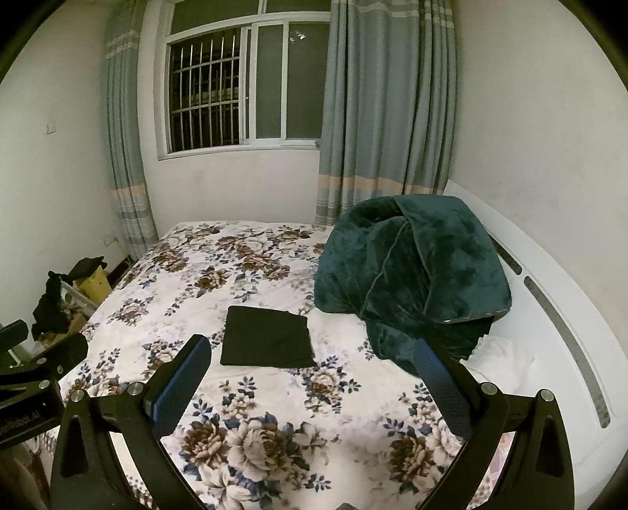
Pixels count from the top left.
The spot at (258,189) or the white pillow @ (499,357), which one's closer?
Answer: The white pillow @ (499,357) is closest.
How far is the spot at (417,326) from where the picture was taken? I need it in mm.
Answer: It's 805 millimetres away.
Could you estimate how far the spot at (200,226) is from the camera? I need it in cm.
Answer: Around 156.7 centimetres.
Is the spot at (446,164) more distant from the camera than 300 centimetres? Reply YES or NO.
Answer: NO
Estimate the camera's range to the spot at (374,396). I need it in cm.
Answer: The depth is 69.1 centimetres.
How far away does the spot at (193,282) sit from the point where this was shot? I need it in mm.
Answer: The camera is 1091 millimetres from the spot at (193,282).
